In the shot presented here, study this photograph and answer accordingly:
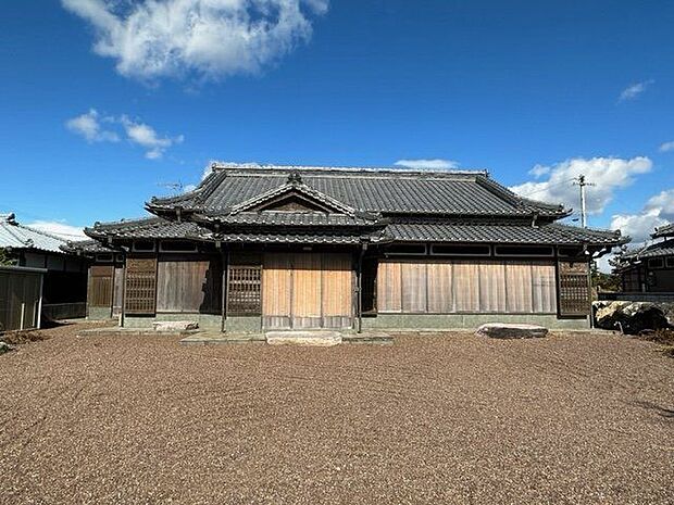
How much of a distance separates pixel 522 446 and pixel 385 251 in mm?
11089

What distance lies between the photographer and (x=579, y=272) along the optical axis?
1616cm

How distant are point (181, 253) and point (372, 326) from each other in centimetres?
762

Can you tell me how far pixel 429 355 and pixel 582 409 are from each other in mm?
4661

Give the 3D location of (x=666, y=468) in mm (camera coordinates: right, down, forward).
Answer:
(3480, 2282, 4438)

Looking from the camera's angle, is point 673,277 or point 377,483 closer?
point 377,483

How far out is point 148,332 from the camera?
14508mm

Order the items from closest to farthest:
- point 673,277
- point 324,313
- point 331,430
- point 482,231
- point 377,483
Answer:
point 377,483
point 331,430
point 324,313
point 482,231
point 673,277

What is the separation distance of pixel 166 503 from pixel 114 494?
21.6 inches

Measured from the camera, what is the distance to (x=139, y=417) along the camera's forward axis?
593cm

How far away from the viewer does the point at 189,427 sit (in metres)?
5.58

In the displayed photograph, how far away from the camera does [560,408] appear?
6.58 meters

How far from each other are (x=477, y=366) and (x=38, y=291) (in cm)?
1545

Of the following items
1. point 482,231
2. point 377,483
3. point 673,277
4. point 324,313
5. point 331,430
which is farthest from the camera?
point 673,277

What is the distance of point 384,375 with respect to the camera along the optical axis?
344 inches

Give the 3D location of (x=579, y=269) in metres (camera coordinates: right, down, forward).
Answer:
(9.33, 0.67, 16.16)

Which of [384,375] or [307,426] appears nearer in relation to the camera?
[307,426]

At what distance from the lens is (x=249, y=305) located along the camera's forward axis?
45.4 feet

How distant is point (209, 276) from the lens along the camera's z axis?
15672mm

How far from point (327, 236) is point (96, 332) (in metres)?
8.61

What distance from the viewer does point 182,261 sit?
15.7 m

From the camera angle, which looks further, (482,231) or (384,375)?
(482,231)

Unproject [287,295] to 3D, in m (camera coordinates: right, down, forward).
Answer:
(-1.64, 1.45, 13.98)
